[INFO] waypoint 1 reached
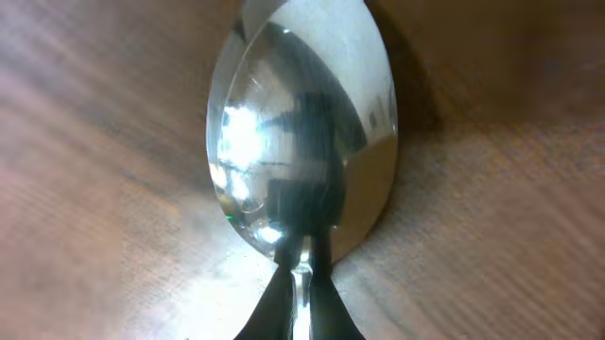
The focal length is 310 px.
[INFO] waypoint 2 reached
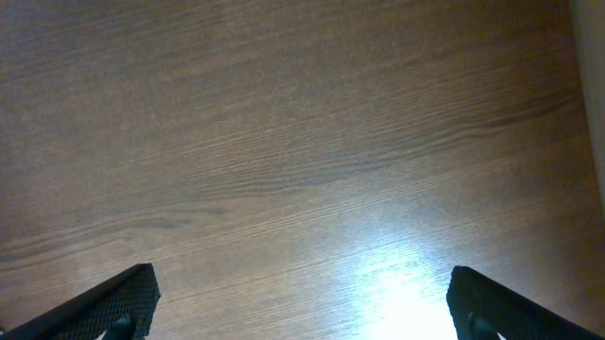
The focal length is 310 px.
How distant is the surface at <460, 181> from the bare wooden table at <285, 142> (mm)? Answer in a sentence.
In the real scene, the bare wooden table at <285, 142> and the surface at <460, 181> are separated by 184 millimetres, point to point.
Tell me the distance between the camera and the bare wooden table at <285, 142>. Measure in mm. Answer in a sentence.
From where the picture was taken, the bare wooden table at <285, 142> is about 299 millimetres away.
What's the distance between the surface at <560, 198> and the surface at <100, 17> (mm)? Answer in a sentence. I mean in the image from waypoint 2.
Measured point to point, the surface at <560, 198> and the surface at <100, 17> are 491 millimetres apart.
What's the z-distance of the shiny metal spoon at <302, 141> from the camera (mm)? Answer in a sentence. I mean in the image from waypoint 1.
Along the camera's viewing axis, the shiny metal spoon at <302, 141> is 72 millimetres out.
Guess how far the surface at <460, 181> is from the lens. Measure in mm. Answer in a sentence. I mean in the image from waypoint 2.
From the lens, the surface at <460, 181> is about 313 millimetres away.
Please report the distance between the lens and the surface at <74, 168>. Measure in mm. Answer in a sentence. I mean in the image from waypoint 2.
The surface at <74, 168> has a depth from the camera of 292 millimetres.
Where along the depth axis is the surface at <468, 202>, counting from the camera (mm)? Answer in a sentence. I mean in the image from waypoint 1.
The camera is separated from the surface at <468, 202> by 84 millimetres.
